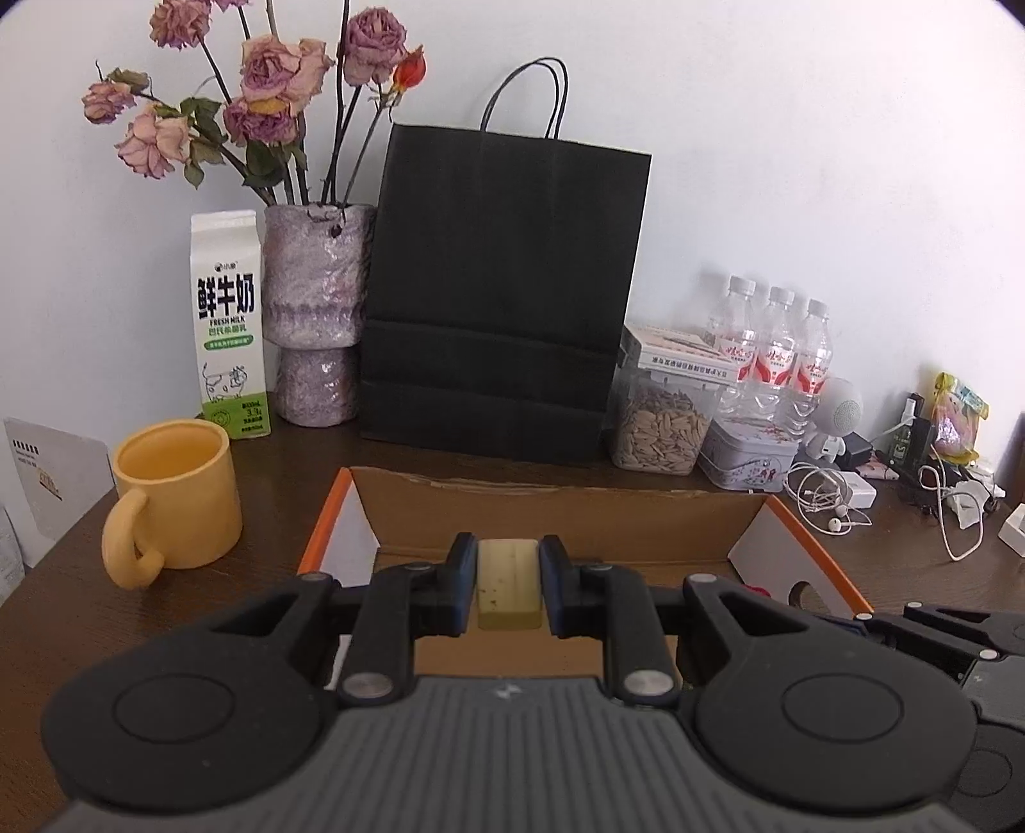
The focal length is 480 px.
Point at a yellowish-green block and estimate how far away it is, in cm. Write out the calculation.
Pixel: (508, 584)
Edge pixels: (506, 538), (511, 631)
Apparent span = sqrt((511 - 506)^2 + (631 - 538)^2) = 93 px
Physical span ≈ 2.5 cm
Distance = focal length * physical span / apparent span = 480 * 2.5 / 93 = 12.9 cm
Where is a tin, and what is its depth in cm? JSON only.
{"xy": [750, 455], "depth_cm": 48.2}
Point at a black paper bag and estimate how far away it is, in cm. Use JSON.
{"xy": [503, 289], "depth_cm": 44.4}
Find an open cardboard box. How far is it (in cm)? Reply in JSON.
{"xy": [551, 507], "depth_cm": 33.0}
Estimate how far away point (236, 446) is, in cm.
44.1
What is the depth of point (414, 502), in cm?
32.0
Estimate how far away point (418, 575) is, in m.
0.095
